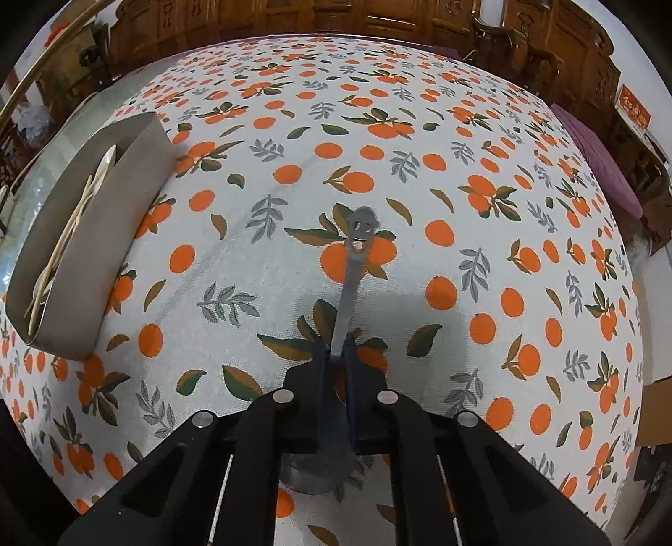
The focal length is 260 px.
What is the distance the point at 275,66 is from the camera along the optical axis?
0.275m

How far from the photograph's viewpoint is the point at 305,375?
94mm

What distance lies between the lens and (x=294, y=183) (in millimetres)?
173

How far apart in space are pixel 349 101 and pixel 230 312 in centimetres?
23.9

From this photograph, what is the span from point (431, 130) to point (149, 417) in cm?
32.1

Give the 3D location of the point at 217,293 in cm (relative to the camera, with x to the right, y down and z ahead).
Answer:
(-6.8, 0.6, 14.1)

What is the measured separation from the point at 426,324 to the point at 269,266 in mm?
95

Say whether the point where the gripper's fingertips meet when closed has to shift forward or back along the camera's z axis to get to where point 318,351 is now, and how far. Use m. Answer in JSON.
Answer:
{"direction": "back", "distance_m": 0.020}

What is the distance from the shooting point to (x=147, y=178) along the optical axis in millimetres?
153

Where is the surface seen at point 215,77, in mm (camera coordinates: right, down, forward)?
(-182, -316, 271)

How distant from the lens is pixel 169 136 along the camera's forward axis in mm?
207

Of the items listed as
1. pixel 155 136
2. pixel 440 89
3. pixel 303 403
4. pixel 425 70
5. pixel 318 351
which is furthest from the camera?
pixel 425 70

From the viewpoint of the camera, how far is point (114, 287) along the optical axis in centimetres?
14.0

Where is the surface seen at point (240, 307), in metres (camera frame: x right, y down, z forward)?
(-0.053, 0.013, 0.138)

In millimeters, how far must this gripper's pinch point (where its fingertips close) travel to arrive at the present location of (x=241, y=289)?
65

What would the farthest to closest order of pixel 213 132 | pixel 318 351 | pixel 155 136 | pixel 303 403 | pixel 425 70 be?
1. pixel 425 70
2. pixel 213 132
3. pixel 155 136
4. pixel 318 351
5. pixel 303 403

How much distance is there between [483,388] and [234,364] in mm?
139

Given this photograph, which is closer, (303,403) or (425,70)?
(303,403)

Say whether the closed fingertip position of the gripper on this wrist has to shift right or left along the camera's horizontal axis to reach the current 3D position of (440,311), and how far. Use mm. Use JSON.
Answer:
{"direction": "right", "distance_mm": 59}

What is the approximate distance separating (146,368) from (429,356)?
0.543 ft

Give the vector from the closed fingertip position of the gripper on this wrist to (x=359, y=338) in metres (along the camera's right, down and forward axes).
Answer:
(0.012, -0.008, 0.003)

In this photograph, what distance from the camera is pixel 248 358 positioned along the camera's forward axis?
0.416 ft

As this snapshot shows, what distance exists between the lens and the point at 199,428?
6.0 cm

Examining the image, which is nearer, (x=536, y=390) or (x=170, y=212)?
(x=536, y=390)

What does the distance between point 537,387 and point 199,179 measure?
291mm

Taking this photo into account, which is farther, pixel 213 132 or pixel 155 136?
pixel 213 132

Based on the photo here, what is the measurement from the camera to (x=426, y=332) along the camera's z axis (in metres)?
0.134
